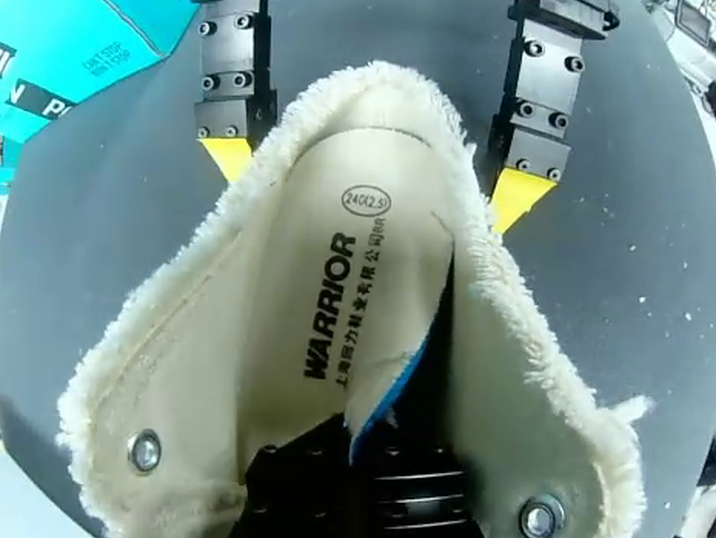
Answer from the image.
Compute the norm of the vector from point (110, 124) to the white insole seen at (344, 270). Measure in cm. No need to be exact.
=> That's roughly 23 cm.
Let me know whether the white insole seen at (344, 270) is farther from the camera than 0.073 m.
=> yep
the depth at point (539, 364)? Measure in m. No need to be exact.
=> Roughly 0.05 m from the viewpoint.
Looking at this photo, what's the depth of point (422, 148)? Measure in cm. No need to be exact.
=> That's 11 cm.
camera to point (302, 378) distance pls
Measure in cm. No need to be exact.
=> Depth: 9 cm.
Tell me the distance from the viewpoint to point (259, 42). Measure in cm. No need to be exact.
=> Point (259, 42) sits about 8 cm away.
